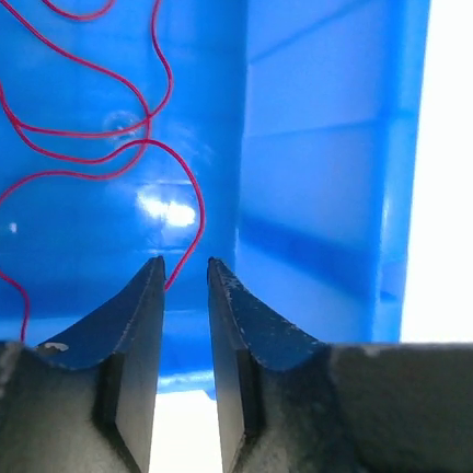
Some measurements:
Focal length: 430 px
Operator: How far ahead of the fingertips, along the gripper's axis, is the blue plastic bin located at <292, 45> in millimeters? Roughly is fine.
Robot: Around 84mm
Operator: Is the pointing axis of your fingers within 34mm of the blue plastic bin located at <292, 45>? True or false?
Robot: False
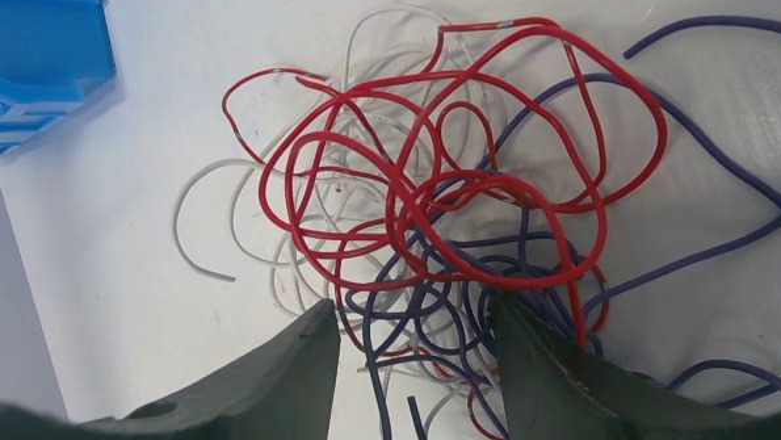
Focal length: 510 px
Operator: How far ahead of the fingertips, along the gripper's axis, is the blue bin located at <57, 57> in millimeters? Roughly is fine.
Robot: Around 187mm
